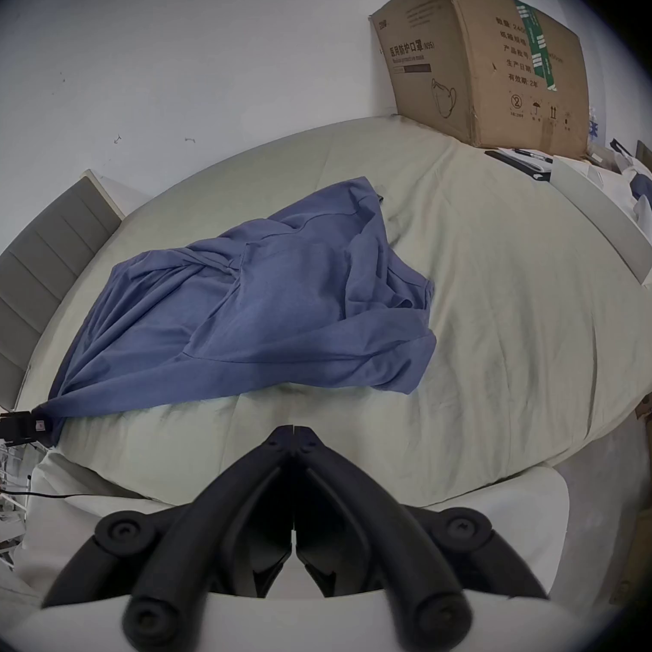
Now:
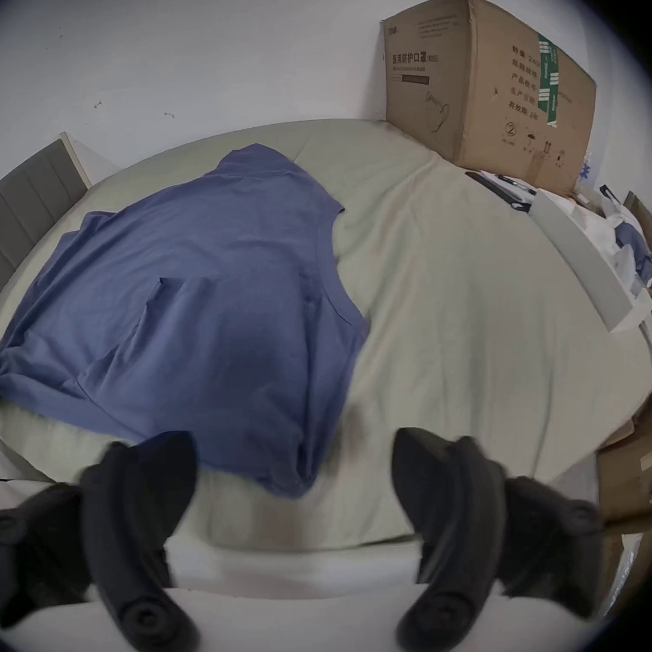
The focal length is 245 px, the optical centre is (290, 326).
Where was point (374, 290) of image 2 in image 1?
[427, 270]
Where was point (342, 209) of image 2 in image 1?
[382, 203]
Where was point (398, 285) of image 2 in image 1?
[446, 263]
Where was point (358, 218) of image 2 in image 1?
[398, 210]
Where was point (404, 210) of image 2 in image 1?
[437, 196]
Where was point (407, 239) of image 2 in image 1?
[446, 222]
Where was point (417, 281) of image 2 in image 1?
[462, 258]
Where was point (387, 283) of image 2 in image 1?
[436, 263]
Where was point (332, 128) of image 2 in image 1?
[350, 130]
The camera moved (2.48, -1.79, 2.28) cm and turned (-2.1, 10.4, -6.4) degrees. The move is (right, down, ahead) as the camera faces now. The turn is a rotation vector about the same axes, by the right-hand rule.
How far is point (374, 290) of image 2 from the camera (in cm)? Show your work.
In image 1: (427, 270)
Lens distortion: too large to triangulate
Estimated depth ≈ 21.8 cm
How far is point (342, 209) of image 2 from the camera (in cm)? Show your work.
In image 1: (382, 203)
Lens distortion: too large to triangulate
Estimated depth ≈ 30.0 cm
